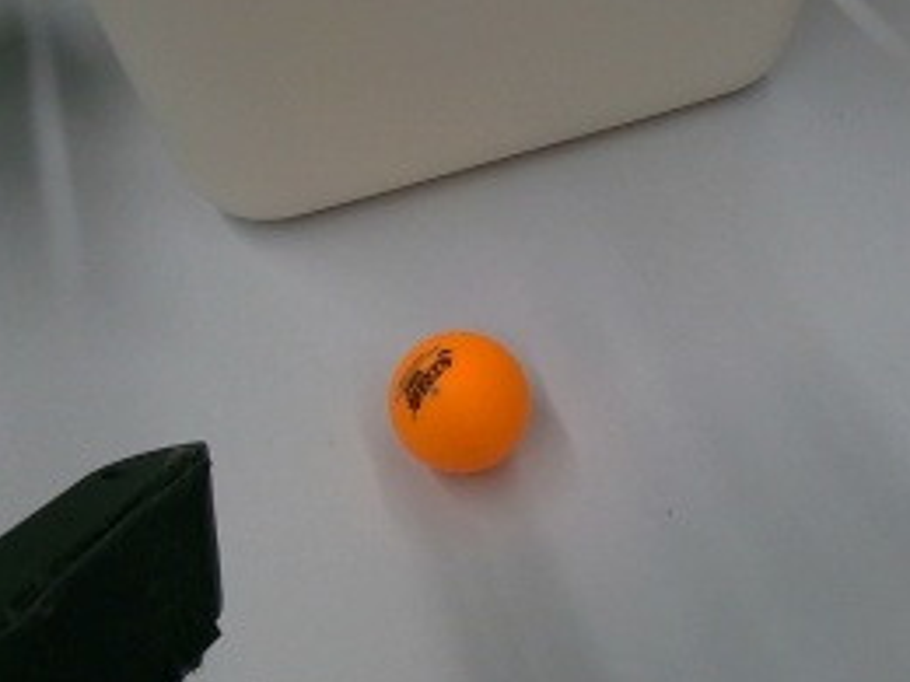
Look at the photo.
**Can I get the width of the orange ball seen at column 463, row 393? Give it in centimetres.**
3.8cm

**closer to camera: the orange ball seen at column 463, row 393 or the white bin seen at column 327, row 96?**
The orange ball

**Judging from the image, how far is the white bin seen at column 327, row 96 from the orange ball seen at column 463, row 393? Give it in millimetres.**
107mm

